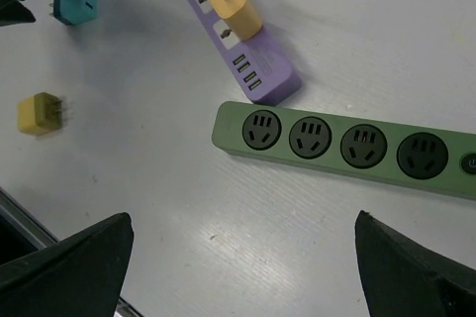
Query: If the green power strip near (470, 166) and the yellow plug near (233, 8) were packed into a tray keeping their left-to-right order from the photo, which end would the yellow plug go in, right or left?
Result: left
Query: From the camera's view, which side of the yellow plug should you push, right or left, to slide it away from the green power strip near (470, 166)?
Result: right
Query: In top-left-origin pixel coordinates, is the y of the purple power strip near (265, 75) minus the y of the green power strip near (470, 166) positive or negative?
Result: negative
